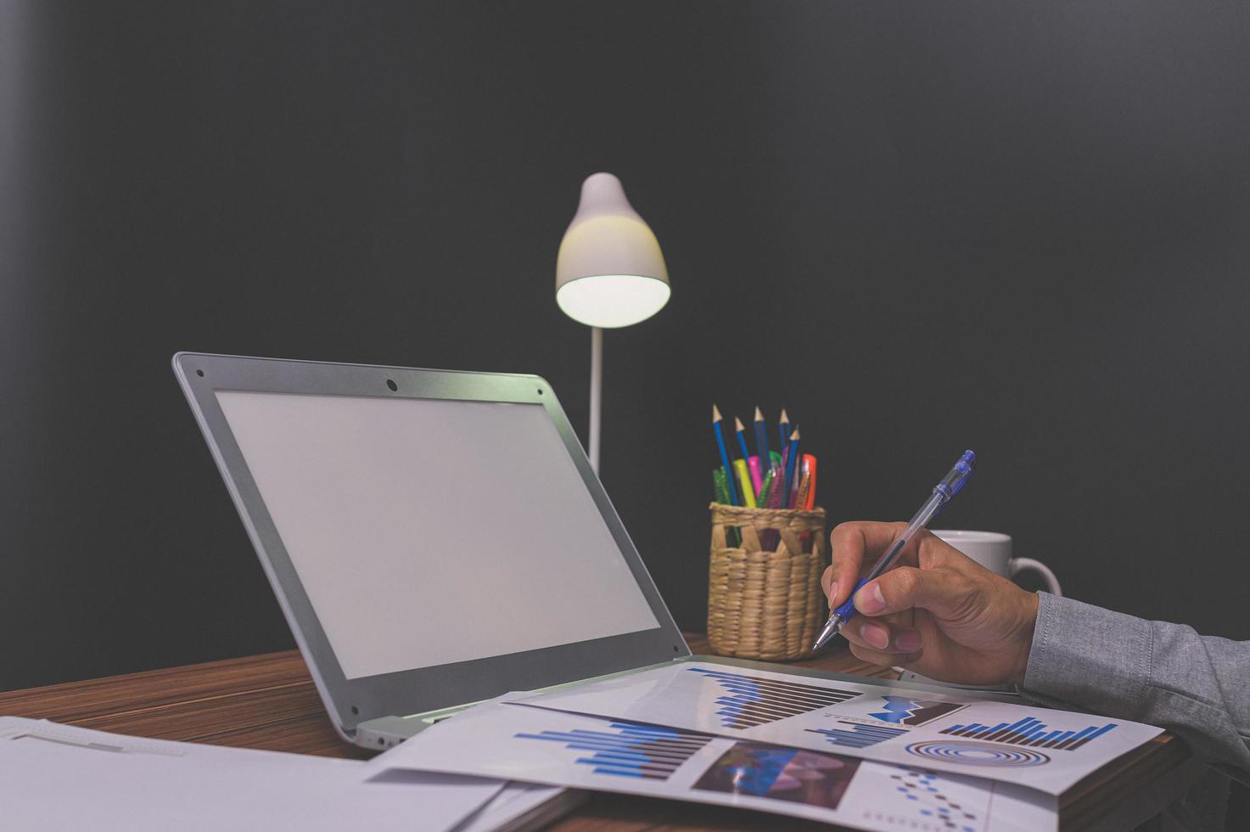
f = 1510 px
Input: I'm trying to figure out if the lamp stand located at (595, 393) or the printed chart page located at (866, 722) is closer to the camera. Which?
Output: The printed chart page
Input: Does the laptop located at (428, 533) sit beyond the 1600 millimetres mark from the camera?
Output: No
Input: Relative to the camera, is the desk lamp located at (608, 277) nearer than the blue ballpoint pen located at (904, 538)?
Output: No
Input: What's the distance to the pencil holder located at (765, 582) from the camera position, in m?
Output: Approx. 0.935 metres
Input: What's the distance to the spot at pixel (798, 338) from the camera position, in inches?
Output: Approx. 44.3 inches
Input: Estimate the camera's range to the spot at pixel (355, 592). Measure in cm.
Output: Approx. 73.6 centimetres
